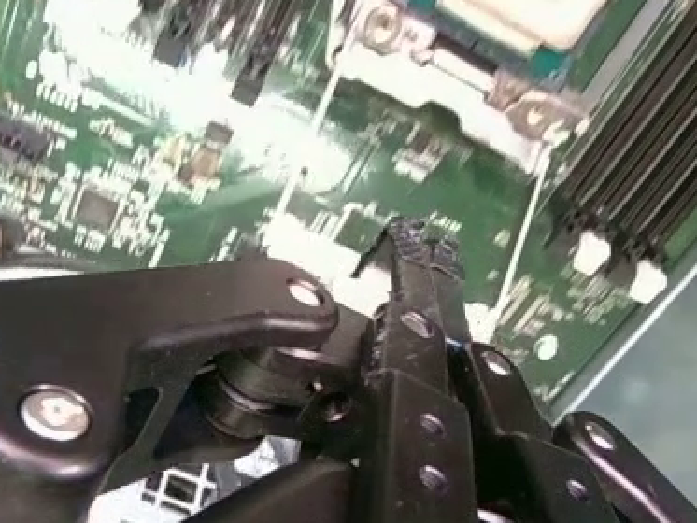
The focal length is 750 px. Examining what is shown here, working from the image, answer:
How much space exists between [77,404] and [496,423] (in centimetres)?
6.0

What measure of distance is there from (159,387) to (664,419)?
161 millimetres

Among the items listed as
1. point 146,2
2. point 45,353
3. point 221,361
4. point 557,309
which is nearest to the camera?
point 45,353

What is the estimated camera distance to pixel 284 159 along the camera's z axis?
8.41 inches

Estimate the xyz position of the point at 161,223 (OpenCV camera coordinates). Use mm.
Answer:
(-56, -11, 224)

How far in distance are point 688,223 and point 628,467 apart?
130mm

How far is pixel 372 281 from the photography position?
0.503 ft

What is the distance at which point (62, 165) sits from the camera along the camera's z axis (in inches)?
8.50

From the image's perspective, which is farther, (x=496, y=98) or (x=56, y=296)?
(x=496, y=98)

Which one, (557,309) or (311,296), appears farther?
(557,309)

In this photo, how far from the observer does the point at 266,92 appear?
20.5cm

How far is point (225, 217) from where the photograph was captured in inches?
8.77

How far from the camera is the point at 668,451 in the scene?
19.8 centimetres

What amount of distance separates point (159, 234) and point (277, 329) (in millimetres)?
130

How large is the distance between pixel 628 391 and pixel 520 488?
0.147 m

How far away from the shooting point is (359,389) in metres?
0.104

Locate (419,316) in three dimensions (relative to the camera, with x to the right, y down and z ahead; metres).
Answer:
(0.013, 0.010, 0.130)

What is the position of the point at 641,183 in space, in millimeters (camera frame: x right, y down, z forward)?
(84, -22, 213)

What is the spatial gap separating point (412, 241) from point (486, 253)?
0.076m

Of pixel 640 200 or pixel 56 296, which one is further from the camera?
pixel 640 200

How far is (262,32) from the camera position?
193 mm

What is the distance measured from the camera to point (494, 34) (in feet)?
0.620

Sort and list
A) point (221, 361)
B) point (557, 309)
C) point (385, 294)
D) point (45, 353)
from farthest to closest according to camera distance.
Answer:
1. point (557, 309)
2. point (385, 294)
3. point (221, 361)
4. point (45, 353)
